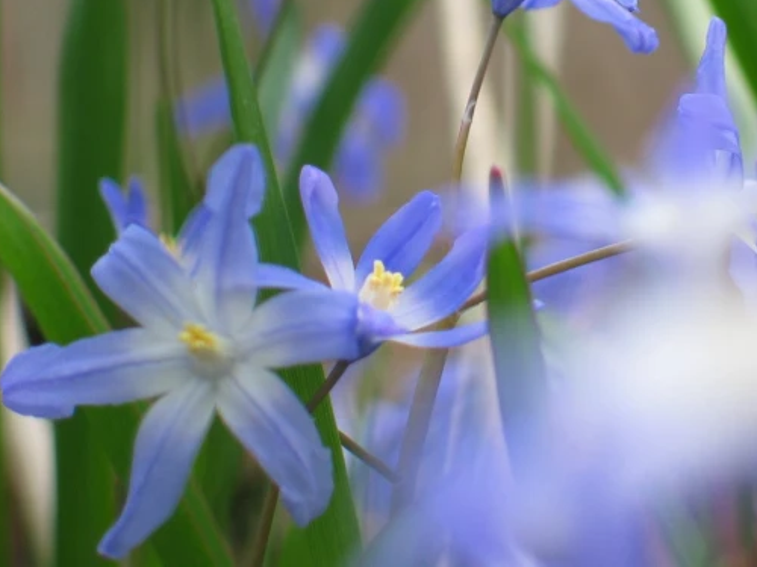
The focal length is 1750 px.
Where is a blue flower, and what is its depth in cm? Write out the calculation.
Position in the image: (199, 354)
Opposite edges: (120, 557), (259, 158)
Size in the image = √((259 - 120)² + (557 - 158)²) = 423 px
Real size ≈ 3.4 cm
Depth = focal length × real size / size in the image = 1750 × 3.4 / 423 = 14.1 cm
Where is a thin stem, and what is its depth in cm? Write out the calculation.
Position in the image: (562, 266)
Opposite edges: (461, 309), (632, 242)
Size in the image = √((632 - 461)² + (309 - 242)²) = 184 px
Real size ≈ 1.5 cm
Depth = focal length × real size / size in the image = 1750 × 1.5 / 184 = 14.3 cm
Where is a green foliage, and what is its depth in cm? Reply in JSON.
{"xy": [276, 233], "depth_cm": 15.5}
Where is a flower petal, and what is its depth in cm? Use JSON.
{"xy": [93, 372], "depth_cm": 14.0}
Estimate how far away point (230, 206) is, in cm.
14.0
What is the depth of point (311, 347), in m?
0.139
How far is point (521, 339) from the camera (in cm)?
13.5
